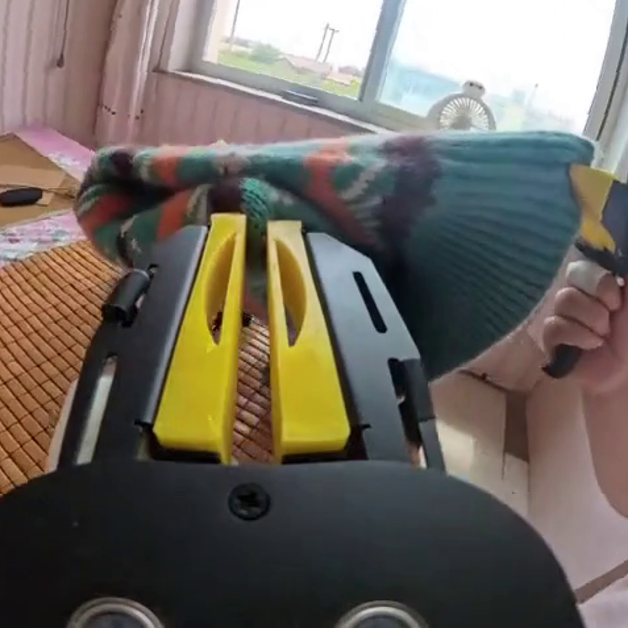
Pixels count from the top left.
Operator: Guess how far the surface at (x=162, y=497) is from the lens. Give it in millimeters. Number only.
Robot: 53
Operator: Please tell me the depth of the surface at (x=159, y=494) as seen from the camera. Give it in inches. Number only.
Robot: 2.1
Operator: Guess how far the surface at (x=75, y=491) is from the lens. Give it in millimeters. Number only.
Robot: 50
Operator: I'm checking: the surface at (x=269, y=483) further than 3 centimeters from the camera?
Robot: Yes.
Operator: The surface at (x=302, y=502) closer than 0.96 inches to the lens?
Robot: No.
